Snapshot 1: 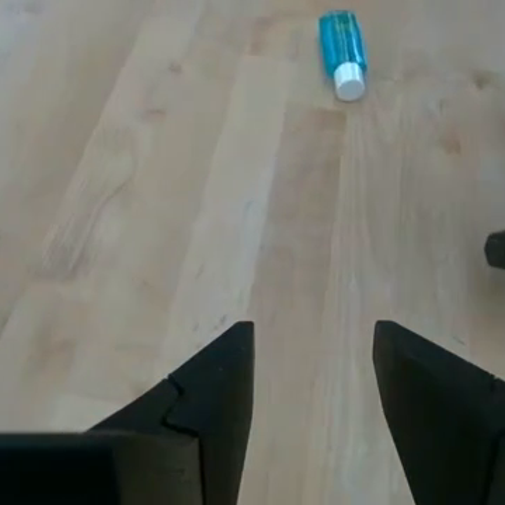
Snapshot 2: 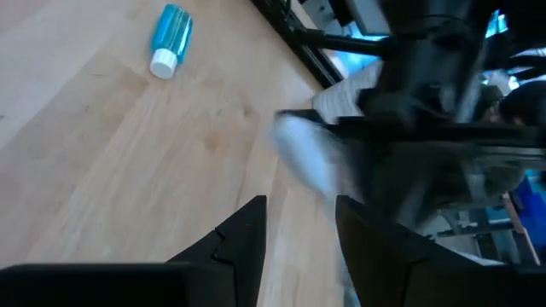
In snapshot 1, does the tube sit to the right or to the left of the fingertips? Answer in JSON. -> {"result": "right"}
